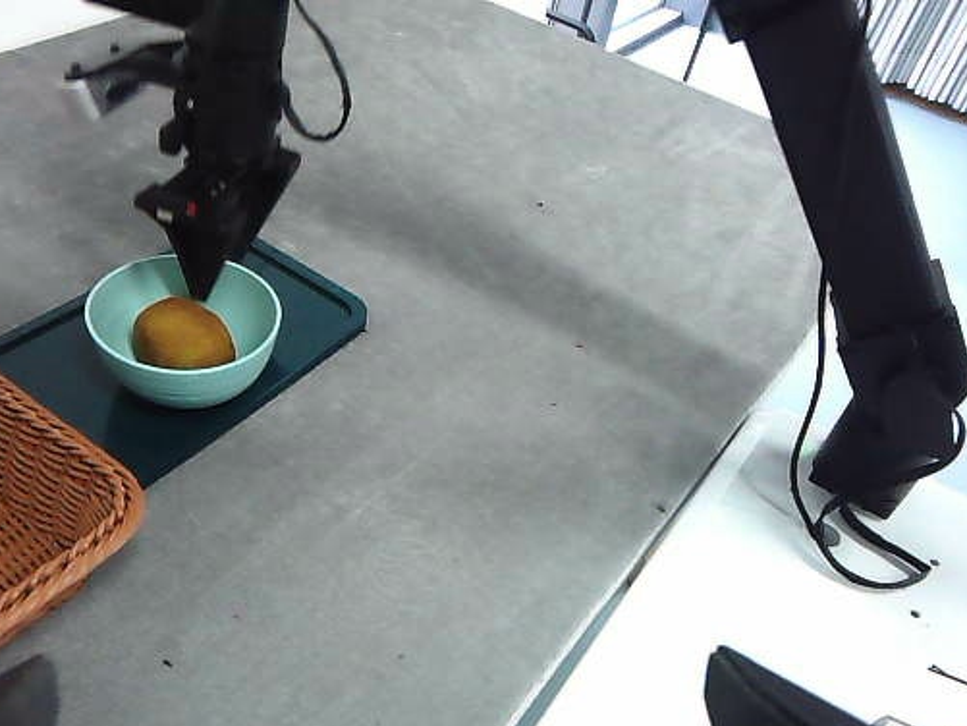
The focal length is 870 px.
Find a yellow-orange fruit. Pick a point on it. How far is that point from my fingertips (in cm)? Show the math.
Where the fingertips would meet: pixel (392, 675), depth ~ 12.3 cm
Yellow-orange fruit: pixel (184, 333), depth ~ 55.5 cm
Ahead = object depth - fingertip depth = 55.5 - 12.3 = 43.2 cm
Right of the fingertips ~ -12.8 cm
Down from the fingertips ~ -11.3 cm
Distance = sqrt(ahead**2 + right**2 + down**2) = sqrt(43.2**2 + (-12.8)**2 + (-11.3)**2) = 46.5 cm
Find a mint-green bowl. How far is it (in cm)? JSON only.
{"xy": [168, 387], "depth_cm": 53.8}
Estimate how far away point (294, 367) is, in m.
0.613
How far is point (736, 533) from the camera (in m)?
0.553
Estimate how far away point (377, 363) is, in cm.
62.9
